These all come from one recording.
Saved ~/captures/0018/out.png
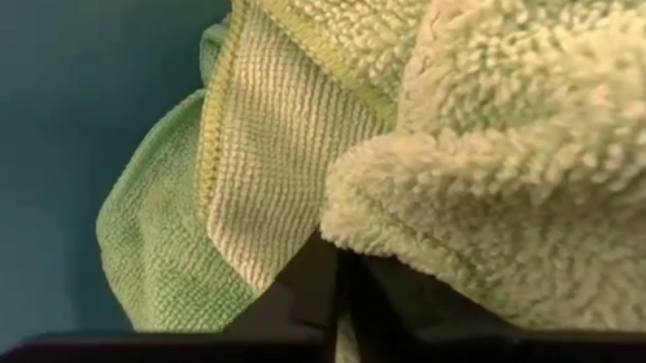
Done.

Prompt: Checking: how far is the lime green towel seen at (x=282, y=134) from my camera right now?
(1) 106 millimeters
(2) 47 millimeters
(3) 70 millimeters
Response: (1) 106 millimeters

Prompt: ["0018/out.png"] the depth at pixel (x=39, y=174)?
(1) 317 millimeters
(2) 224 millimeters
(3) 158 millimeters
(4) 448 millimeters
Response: (3) 158 millimeters

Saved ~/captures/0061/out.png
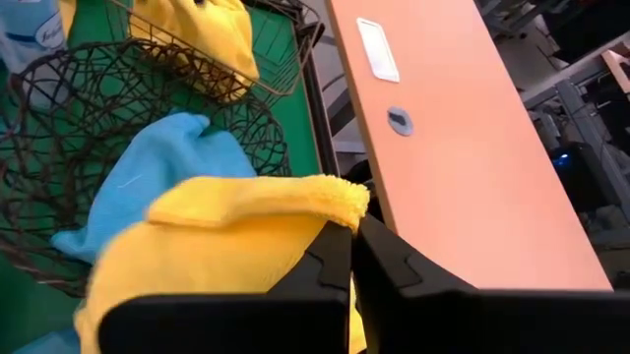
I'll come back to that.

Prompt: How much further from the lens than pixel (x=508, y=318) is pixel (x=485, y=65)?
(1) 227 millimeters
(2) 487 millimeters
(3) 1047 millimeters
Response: (3) 1047 millimeters

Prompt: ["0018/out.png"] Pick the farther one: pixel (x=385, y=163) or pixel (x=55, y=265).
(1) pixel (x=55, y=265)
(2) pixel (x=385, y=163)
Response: (1) pixel (x=55, y=265)

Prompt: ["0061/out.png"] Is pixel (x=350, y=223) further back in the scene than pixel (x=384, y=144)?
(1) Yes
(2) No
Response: (2) No

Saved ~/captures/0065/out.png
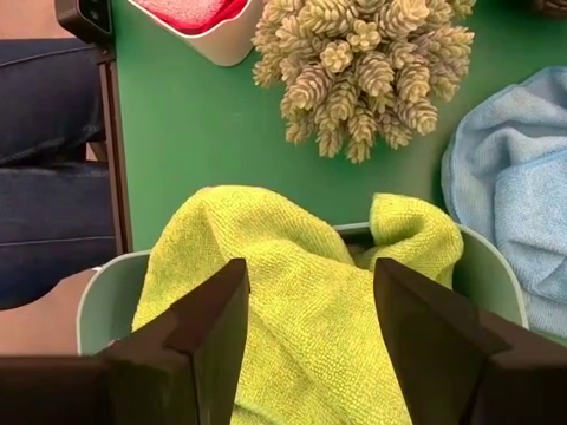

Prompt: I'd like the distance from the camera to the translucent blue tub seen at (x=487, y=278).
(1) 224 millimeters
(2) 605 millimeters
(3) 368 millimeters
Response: (1) 224 millimeters

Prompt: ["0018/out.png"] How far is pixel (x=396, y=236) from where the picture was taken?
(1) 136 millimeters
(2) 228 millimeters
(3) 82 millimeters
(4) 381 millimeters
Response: (3) 82 millimeters

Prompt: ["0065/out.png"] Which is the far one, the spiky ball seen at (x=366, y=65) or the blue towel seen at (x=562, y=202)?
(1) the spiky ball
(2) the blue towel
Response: (2) the blue towel

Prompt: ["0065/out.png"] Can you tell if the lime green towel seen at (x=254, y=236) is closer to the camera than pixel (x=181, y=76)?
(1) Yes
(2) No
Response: (1) Yes

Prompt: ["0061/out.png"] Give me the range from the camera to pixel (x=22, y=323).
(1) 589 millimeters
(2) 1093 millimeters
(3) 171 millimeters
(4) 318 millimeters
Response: (4) 318 millimeters

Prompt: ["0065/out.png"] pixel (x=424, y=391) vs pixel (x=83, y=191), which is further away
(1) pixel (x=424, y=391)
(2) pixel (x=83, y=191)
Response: (2) pixel (x=83, y=191)

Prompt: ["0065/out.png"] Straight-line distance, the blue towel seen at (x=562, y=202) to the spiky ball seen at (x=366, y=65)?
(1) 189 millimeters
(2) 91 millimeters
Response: (1) 189 millimeters

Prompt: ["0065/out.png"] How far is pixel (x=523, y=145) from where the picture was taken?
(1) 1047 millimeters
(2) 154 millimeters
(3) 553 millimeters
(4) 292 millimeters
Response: (4) 292 millimeters

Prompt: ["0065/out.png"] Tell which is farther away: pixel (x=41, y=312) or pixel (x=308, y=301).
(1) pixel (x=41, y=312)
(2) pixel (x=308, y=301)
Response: (1) pixel (x=41, y=312)

